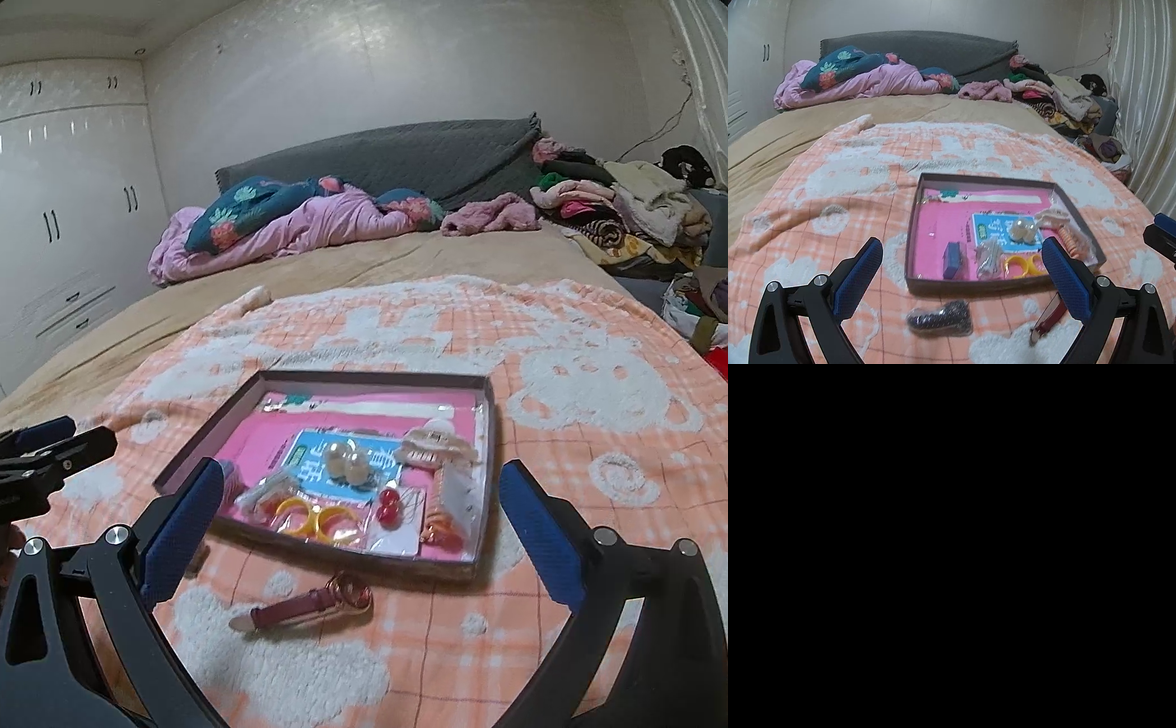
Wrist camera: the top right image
Input: Is point (954, 217) further back in the scene than the small blue box at (952, 258)?
Output: yes
Input: Between point (862, 244) and point (1076, 156), how much farther out is the latter? Tell me briefly.
Output: In this image, point (1076, 156) is behind point (862, 244) by roughly 15.4 inches.
Input: Check whether point (856, 80) lies at a greater depth than point (983, 262).
Output: yes
Input: As seen in the photo, which lies farther from the camera: point (1052, 228) or point (1063, 256)? Tell me briefly.
Output: Given point (1052, 228) and point (1063, 256), the farther one from the lens is point (1052, 228).
Input: Let me check the distance from point (1063, 256) to the small blue box at (952, 258). Tell me briefly.
Output: Taking depth into account, point (1063, 256) and the small blue box at (952, 258) are 6.6 inches apart.
Input: Estimate the real-world distance between point (1076, 156) and point (862, 244). Tell me briefly.
Output: Going straight from point (1076, 156) to point (862, 244) covers 30.0 inches.
